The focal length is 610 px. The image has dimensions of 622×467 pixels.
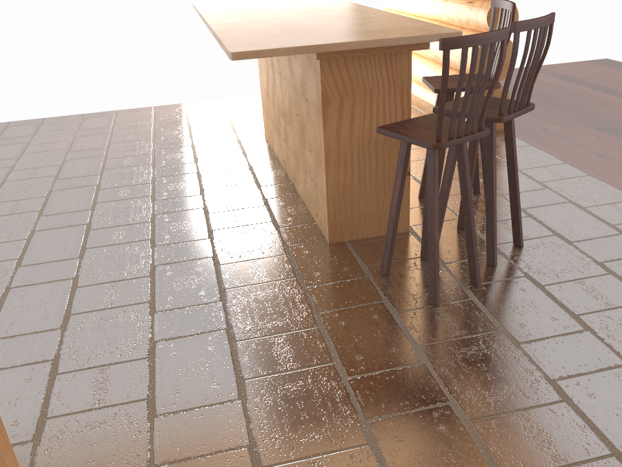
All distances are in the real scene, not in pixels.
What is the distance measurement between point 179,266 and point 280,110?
1793 millimetres

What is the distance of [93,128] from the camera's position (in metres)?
6.74

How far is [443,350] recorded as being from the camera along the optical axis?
2.78 meters

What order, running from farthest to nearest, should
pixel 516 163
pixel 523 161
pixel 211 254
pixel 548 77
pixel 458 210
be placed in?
1. pixel 548 77
2. pixel 523 161
3. pixel 458 210
4. pixel 211 254
5. pixel 516 163

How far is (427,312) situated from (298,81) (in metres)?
1.82

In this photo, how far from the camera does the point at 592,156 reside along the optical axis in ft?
16.4

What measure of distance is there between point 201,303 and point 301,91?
156 cm

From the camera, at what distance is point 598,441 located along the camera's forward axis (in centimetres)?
222

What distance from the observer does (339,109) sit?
3.49 m

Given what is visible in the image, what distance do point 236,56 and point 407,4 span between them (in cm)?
465

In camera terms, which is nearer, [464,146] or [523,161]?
[464,146]

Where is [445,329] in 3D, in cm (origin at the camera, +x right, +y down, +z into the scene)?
(64, 46, 293)

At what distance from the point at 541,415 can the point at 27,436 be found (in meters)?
2.03

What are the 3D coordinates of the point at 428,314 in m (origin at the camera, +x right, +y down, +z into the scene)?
(0.59, 0.41, 3.05)

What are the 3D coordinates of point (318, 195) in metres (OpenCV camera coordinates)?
(0.05, -0.24, 3.94)

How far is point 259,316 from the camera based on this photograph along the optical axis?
10.2 feet

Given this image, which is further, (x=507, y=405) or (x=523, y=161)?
(x=523, y=161)

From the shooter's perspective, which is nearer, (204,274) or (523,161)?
(204,274)

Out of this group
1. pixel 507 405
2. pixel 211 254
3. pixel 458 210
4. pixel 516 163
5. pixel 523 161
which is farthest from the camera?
pixel 523 161

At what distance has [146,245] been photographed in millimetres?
3972

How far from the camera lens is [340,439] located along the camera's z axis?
2.32 m

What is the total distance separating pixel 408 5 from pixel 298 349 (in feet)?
17.3

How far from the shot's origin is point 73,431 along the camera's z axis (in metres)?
2.45
